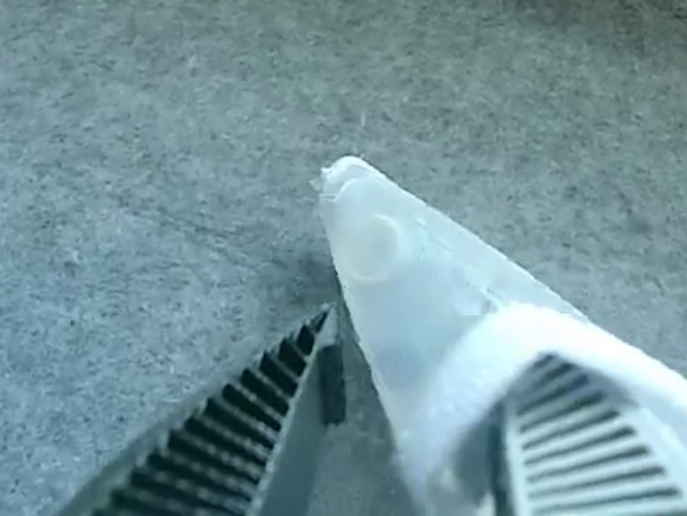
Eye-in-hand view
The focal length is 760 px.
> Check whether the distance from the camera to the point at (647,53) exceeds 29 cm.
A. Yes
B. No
A
